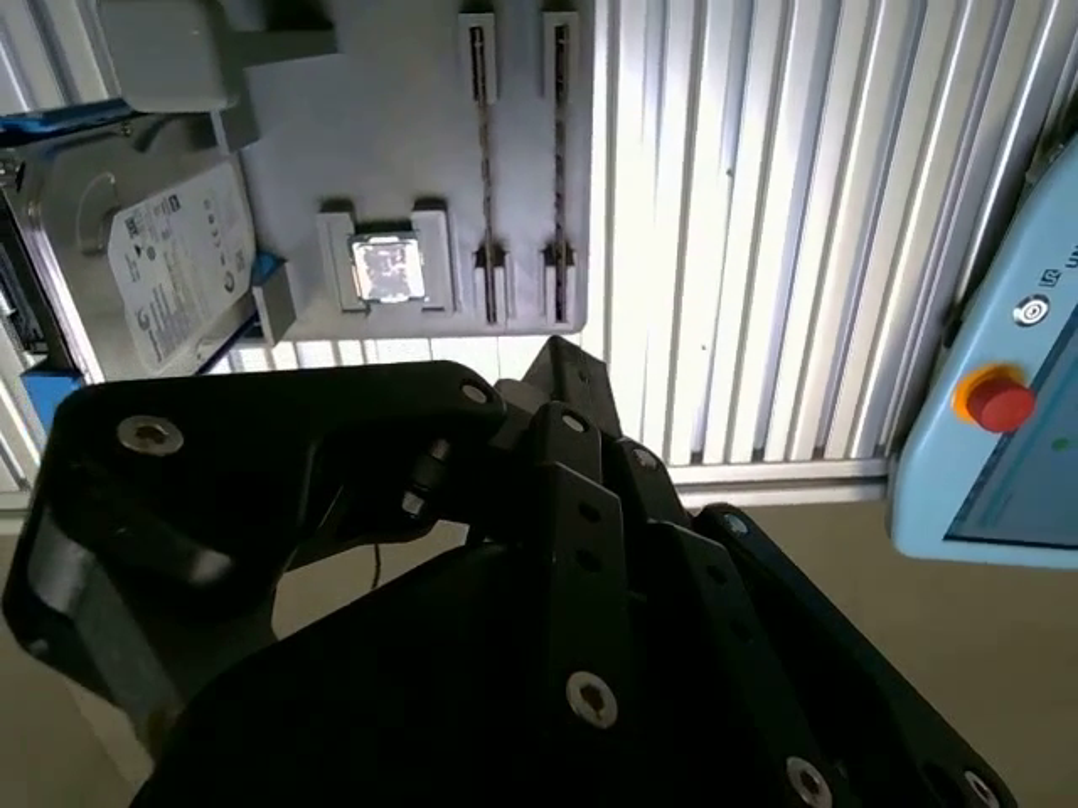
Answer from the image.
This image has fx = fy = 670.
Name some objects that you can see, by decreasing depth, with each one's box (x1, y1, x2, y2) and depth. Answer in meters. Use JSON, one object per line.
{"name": "silver CPU chip", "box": [350, 232, 426, 303], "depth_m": 0.340}
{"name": "silver hard drive", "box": [0, 116, 254, 382], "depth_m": 0.240}

